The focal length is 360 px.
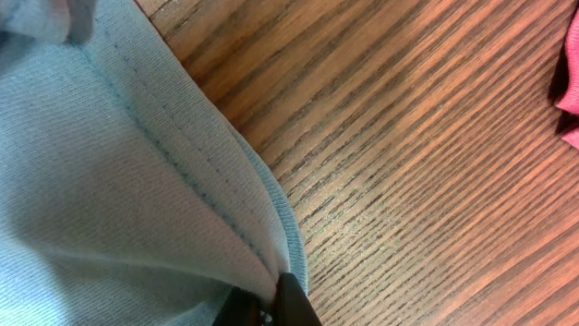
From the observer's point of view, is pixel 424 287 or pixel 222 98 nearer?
pixel 222 98

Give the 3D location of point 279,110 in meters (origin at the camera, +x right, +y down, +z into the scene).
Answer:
(-0.003, -0.013, 0.087)

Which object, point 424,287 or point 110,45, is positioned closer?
point 110,45

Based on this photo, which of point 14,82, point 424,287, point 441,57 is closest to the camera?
point 14,82

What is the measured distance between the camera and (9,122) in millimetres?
72

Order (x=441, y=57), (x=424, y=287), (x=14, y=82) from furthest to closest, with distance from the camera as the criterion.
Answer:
(x=424, y=287)
(x=441, y=57)
(x=14, y=82)

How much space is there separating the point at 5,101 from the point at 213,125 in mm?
44

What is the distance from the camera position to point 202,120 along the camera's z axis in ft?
0.268

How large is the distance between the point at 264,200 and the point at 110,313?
0.049 meters

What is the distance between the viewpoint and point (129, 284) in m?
0.088

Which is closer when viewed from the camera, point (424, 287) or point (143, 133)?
point (143, 133)

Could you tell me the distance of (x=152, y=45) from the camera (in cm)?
7.5

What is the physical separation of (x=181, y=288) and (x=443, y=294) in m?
0.083

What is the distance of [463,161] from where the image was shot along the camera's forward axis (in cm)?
10.3

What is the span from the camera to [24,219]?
77 mm

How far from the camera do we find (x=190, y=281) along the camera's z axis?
91mm

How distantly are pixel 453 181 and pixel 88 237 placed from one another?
0.098 metres

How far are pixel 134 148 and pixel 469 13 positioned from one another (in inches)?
3.44

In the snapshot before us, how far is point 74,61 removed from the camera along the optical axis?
73mm

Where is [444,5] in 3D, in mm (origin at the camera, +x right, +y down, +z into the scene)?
(37, -38, 87)

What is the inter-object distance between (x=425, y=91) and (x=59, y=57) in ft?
0.286

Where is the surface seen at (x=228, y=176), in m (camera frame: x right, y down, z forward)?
(-0.015, 0.003, 0.086)

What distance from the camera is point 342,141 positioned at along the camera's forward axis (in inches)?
3.67
